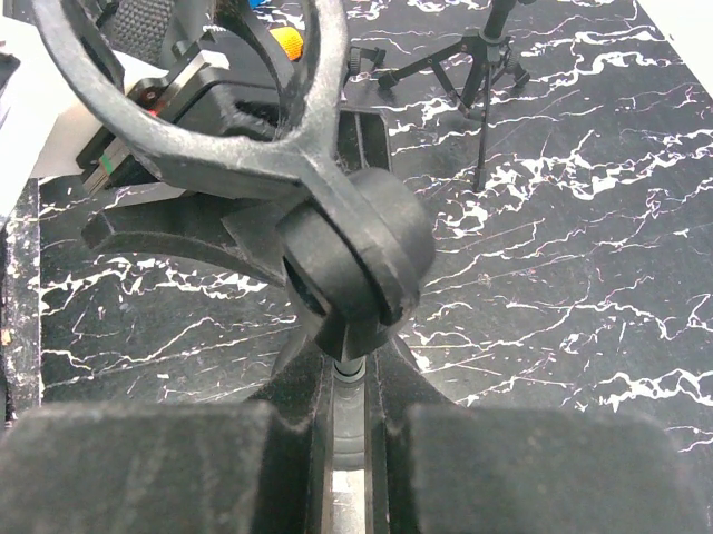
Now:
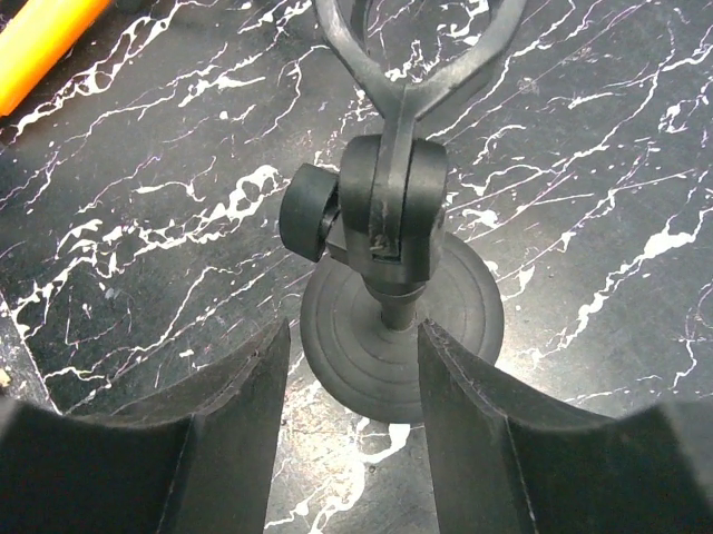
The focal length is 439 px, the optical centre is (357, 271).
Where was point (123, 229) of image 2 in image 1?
[155, 262]
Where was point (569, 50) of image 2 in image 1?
[520, 267]
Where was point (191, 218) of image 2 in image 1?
[210, 275]
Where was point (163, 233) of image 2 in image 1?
[184, 277]
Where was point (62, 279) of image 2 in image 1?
[92, 281]
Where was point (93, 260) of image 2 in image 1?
[122, 276]
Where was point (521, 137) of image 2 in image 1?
[467, 314]
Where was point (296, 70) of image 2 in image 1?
hidden
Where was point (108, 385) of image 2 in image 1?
[91, 377]
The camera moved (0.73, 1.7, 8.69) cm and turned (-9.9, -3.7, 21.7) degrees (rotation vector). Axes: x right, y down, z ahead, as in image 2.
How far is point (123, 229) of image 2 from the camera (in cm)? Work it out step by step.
Same point in image 1: (155, 262)
Lens distortion: small
With the camera's turn undone = (155, 262) rotated by (9.9, 3.7, -21.7) degrees = (184, 257)
Parallax in x = 184 − 123 = 61 px
Pixels from centre = 184 − 357 = -173 px
Depth = (focal length × move right − pixels from centre × move ahead) ÷ parallax = (439 × 0.73 − (-173) × 8.69) ÷ 61 = (320.47 − (-1503.37)) ÷ 61 = 1823.84 ÷ 61 = 29.9 cm
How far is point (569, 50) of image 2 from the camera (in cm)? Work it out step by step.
Same point in image 1: (520, 267)
Lens distortion: small
With the camera's turn undone = (520, 267) rotated by (9.9, 3.7, -21.7) degrees = (529, 121)
Parallax in y = 121 − 50 = 71 px
Pixels from centre = 121 − 271 = -150 px
Depth = (focal length × move down − pixels from centre × move ahead) ÷ parallax = (439 × 1.7 − (-150) × 8.69) ÷ 71 = (746.3 − (-1303.5)) ÷ 71 = 2049.8 ÷ 71 = 28.9 cm
